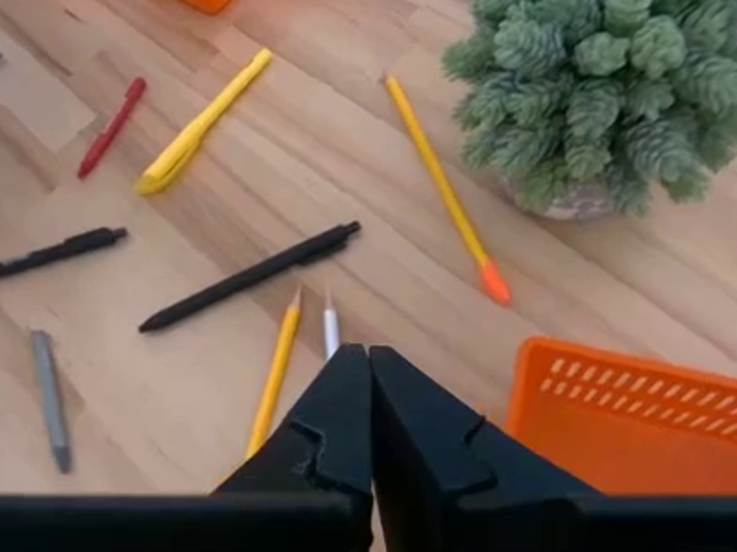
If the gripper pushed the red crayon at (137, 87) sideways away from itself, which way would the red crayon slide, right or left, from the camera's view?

left

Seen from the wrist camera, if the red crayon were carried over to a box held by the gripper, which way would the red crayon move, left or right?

right

